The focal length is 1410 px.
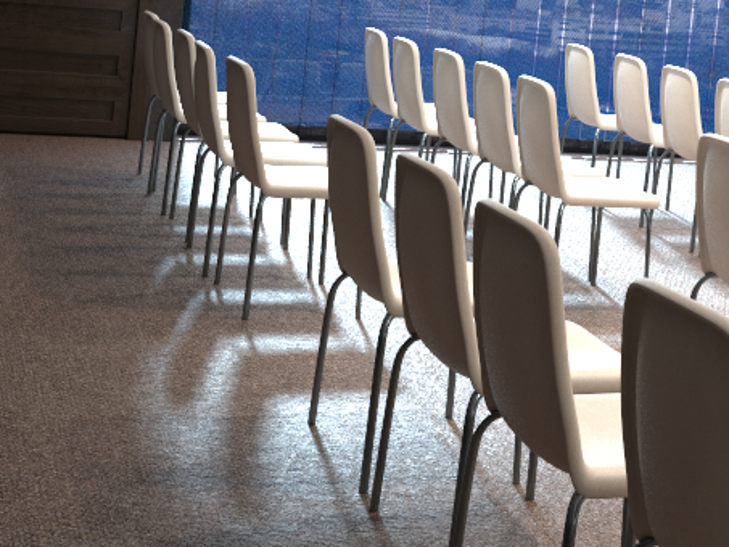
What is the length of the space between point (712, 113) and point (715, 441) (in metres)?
8.70

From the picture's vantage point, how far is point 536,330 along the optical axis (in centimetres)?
252

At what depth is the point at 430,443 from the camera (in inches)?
159

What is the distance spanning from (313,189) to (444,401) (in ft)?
3.59

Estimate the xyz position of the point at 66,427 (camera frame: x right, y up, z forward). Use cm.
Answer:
(-78, -39, 399)

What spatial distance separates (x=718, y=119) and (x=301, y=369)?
115 inches

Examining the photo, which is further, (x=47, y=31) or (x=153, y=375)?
(x=47, y=31)

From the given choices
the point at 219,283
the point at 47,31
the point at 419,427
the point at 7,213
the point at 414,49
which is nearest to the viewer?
the point at 419,427

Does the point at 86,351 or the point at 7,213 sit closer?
the point at 86,351

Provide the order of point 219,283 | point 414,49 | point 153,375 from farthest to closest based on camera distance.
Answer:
point 414,49 → point 219,283 → point 153,375

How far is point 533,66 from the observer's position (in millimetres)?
10002

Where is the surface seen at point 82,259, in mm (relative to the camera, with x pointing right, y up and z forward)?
(-1105, 70, 5841)

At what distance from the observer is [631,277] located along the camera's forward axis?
6284mm

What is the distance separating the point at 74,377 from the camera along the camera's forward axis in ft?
14.4

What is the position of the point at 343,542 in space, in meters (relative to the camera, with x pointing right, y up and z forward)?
(-0.04, -0.60, 3.38)

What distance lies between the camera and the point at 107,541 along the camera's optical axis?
10.9ft

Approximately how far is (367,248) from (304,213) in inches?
139

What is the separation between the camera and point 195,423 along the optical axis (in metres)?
4.08

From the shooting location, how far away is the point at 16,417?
13.3ft

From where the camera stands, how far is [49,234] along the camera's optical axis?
20.5ft

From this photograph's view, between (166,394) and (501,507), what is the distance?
115 cm

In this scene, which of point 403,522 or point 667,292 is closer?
point 667,292

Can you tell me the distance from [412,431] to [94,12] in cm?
541
